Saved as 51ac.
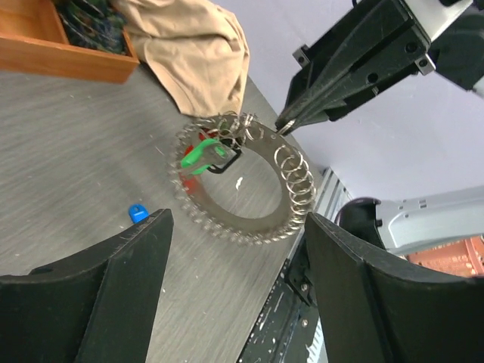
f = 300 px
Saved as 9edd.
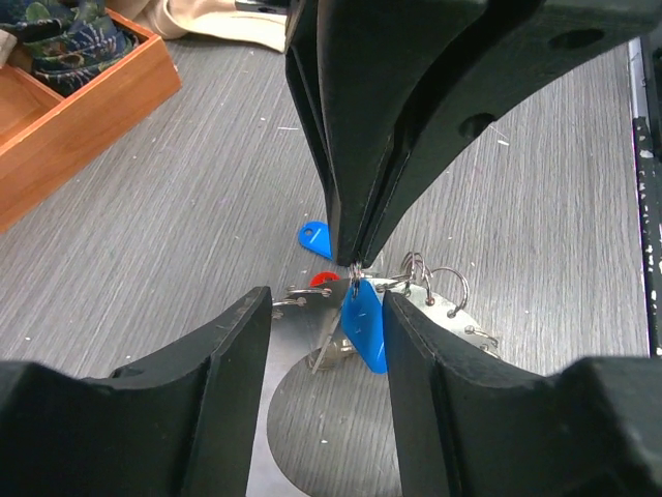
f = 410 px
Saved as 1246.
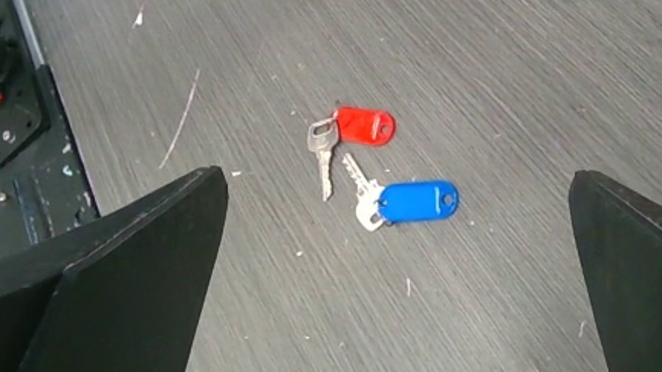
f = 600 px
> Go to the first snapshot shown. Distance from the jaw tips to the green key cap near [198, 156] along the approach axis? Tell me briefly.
Estimated 3.5 inches.
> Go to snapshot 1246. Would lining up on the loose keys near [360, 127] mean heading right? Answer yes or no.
No
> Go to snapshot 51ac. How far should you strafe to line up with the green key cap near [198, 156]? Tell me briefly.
Around 1.3 inches to the left.
